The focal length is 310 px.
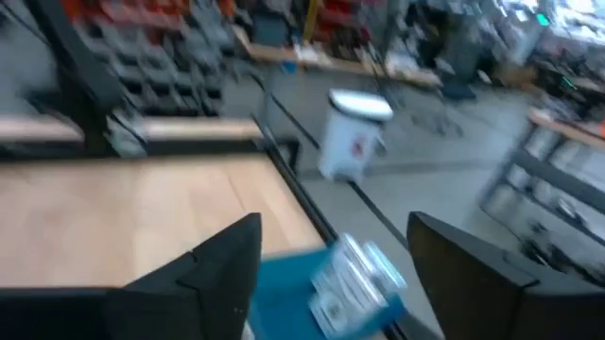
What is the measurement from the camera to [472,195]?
2.624m

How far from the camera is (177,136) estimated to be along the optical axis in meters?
0.715

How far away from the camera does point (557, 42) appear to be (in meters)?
4.626

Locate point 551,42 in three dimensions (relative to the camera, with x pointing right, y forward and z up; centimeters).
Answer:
(380.3, 466.6, 200.2)

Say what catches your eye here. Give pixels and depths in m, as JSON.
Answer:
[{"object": "card deck", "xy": [354, 278], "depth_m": 0.385}, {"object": "table", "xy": [142, 217], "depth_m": 0.504}, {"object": "blue bin", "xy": [279, 282], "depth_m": 0.441}, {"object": "white waste bin", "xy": [354, 137], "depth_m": 2.200}]

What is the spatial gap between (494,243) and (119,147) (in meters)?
2.334

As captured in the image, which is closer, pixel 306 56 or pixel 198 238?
pixel 198 238

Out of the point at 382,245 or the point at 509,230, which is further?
the point at 509,230

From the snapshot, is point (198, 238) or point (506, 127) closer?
point (198, 238)

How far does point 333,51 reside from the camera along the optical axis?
2565mm

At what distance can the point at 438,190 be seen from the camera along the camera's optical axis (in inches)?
101.82

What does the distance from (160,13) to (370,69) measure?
1.571 metres

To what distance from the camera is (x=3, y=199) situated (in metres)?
0.472

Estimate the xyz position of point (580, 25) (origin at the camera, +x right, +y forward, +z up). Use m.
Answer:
(4.016, 4.420, 2.137)

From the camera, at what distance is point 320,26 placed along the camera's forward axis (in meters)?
2.783

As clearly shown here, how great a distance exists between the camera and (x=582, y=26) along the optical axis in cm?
441.5

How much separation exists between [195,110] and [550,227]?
115.27 inches

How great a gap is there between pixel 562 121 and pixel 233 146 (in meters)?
2.359
